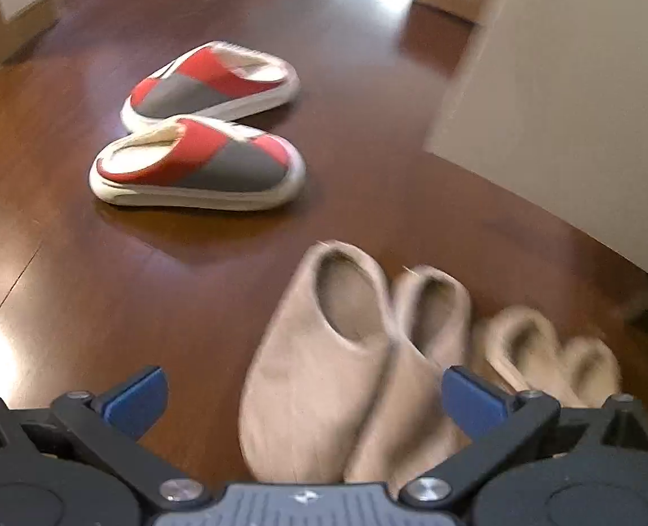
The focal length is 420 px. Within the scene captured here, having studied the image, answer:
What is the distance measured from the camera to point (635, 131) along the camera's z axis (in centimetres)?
31.8

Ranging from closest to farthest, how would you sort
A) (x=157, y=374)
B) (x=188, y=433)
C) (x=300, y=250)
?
1. (x=157, y=374)
2. (x=188, y=433)
3. (x=300, y=250)

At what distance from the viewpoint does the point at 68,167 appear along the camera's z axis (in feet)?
1.680

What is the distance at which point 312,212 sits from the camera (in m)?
0.538

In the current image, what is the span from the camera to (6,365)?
0.369 meters

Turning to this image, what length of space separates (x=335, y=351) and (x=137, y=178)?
0.293m

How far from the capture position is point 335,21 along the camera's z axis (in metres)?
0.811

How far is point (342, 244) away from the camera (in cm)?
48.6

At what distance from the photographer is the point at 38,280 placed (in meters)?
0.426

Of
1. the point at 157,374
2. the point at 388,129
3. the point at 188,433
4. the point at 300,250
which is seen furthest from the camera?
the point at 388,129

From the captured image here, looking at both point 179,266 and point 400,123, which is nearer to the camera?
point 179,266

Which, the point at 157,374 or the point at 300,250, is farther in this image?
the point at 300,250

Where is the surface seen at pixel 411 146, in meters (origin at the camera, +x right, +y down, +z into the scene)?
(0.137, -0.182, 0.633)

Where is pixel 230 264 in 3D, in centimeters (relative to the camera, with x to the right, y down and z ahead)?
(-10.7, 0.2, 48.2)

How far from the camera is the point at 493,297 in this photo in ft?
1.724

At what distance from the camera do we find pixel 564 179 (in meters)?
0.407

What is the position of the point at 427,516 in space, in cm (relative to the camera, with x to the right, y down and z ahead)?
(1.5, 3.6, 5.1)

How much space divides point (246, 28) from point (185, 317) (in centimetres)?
61.2

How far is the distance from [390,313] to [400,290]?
42 millimetres

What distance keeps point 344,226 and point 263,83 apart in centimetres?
25.0

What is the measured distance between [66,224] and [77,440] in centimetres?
49.7

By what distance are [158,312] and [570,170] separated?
475mm

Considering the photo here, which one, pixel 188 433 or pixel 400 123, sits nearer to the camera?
pixel 188 433
